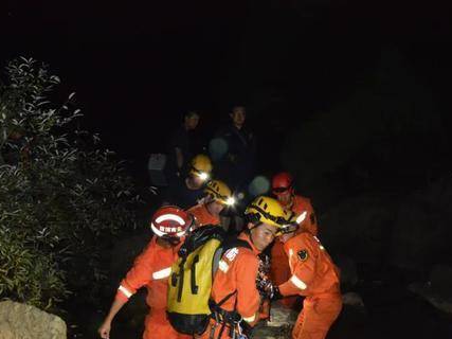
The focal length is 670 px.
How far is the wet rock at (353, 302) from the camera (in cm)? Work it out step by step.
Endpoints: (342, 302), (364, 302)
True span ≈ 28.8 cm
Span in pixels = 364 - 342 = 22 px
Depth = focal length · true span / span in pixels = 670 · 28.8 / 22 = 877.1 cm
